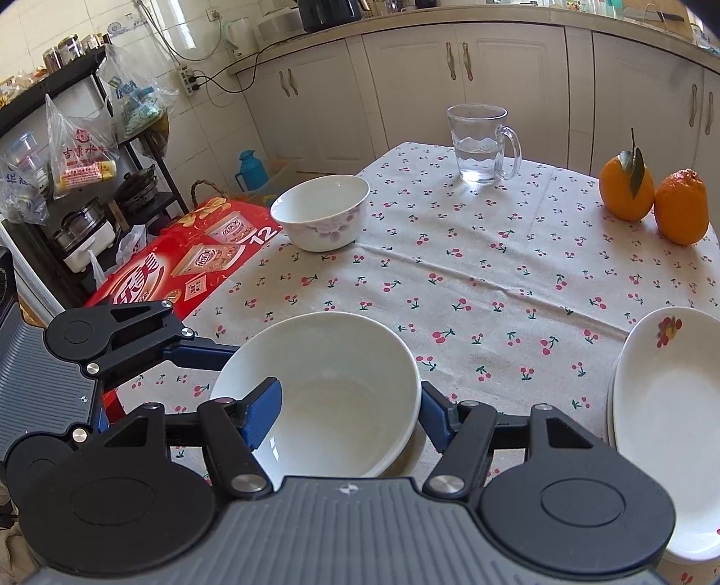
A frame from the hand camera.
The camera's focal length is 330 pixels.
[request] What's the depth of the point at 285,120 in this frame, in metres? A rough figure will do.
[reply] approx. 1.54 metres
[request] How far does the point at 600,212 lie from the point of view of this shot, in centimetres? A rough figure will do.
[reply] approx. 32 centimetres
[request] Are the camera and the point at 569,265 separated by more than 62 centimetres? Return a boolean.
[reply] false
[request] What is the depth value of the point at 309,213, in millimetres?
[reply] approx. 392 millimetres
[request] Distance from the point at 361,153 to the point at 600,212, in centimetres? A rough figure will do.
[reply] approx. 129 centimetres
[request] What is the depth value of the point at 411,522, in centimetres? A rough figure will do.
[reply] approx. 5 centimetres
